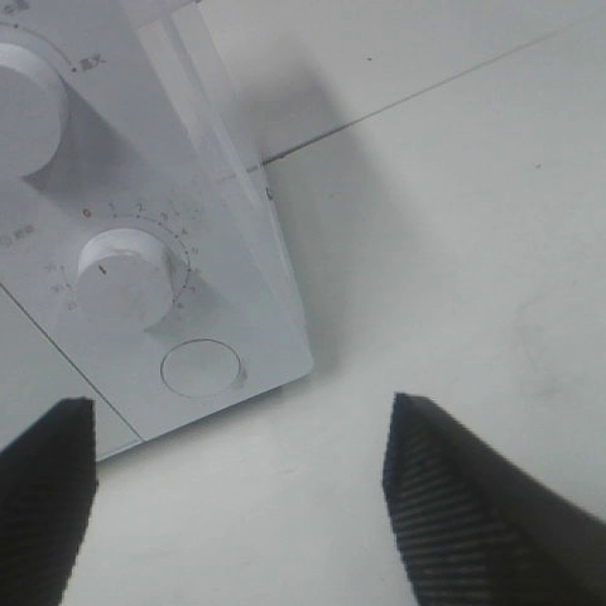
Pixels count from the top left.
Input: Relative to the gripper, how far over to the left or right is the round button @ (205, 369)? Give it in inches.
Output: 0.5 left
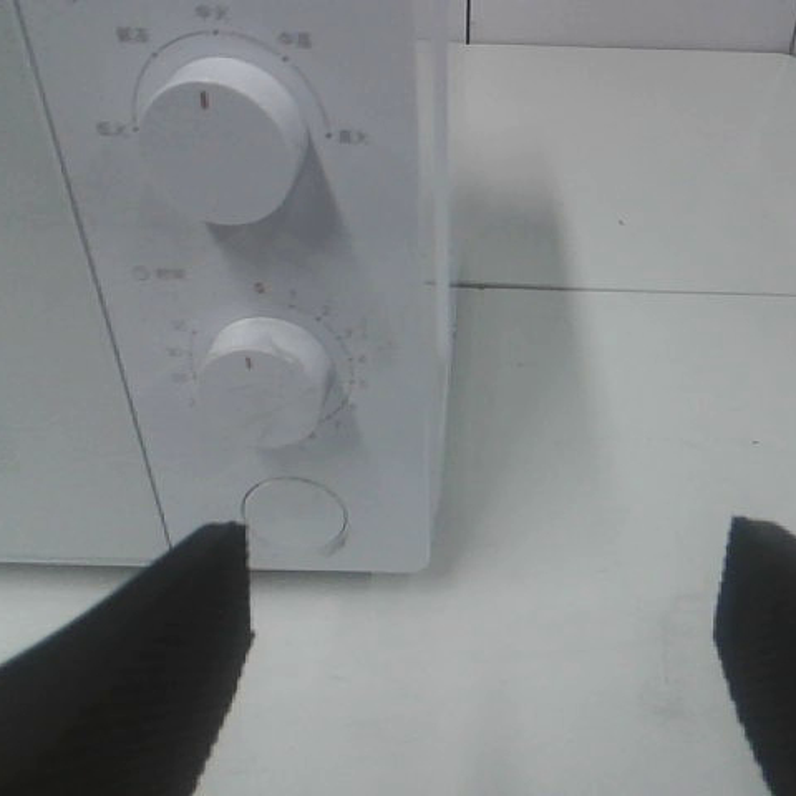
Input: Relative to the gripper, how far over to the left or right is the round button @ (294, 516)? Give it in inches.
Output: 2.5 left
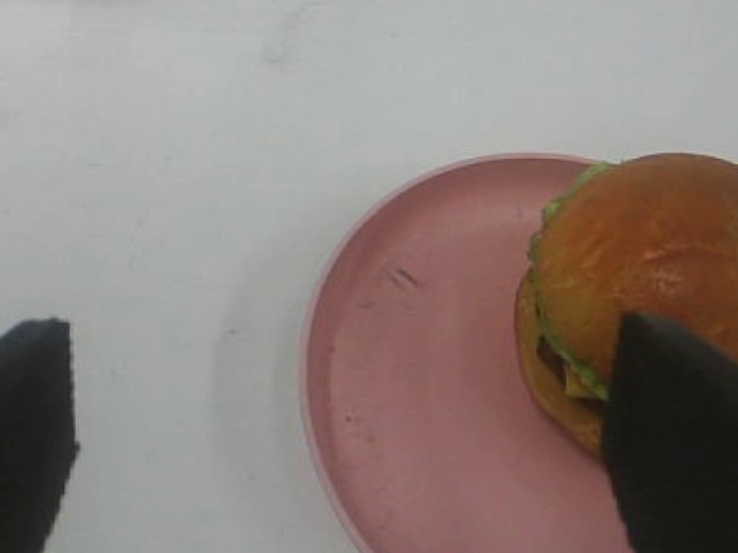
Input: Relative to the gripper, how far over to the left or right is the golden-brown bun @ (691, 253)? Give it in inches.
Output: 4.4 right
